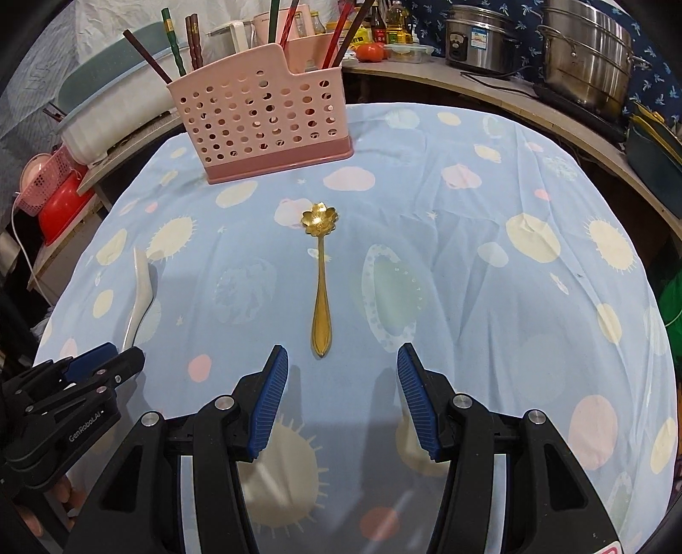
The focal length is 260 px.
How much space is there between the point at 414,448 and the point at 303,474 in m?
0.06

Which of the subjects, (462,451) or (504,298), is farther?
(504,298)

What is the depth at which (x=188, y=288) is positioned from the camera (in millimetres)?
186

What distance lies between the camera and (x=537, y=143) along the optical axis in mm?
254

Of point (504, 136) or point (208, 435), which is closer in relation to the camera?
point (208, 435)

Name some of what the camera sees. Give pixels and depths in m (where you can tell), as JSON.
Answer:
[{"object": "cloth", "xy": [511, 298], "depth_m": 0.143}, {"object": "pink perforated utensil holder", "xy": [264, 119], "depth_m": 0.222}, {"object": "cooker", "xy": [477, 38]}, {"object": "flower-shaped bowl", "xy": [320, 277], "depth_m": 0.175}]

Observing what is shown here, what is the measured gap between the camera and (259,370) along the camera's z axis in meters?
0.14

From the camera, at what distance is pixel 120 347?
160mm

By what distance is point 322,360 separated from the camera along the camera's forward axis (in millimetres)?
142

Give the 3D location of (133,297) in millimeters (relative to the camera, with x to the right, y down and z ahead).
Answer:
(-195, 10, 189)

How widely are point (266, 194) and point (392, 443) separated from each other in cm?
23.3

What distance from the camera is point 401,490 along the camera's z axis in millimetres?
97

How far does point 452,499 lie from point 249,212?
248mm

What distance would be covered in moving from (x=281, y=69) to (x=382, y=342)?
0.25 metres

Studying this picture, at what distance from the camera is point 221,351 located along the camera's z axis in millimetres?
151

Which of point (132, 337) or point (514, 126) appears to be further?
point (514, 126)

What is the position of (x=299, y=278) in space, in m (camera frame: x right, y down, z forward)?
(-0.029, -0.005, 0.177)

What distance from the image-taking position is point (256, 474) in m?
0.11
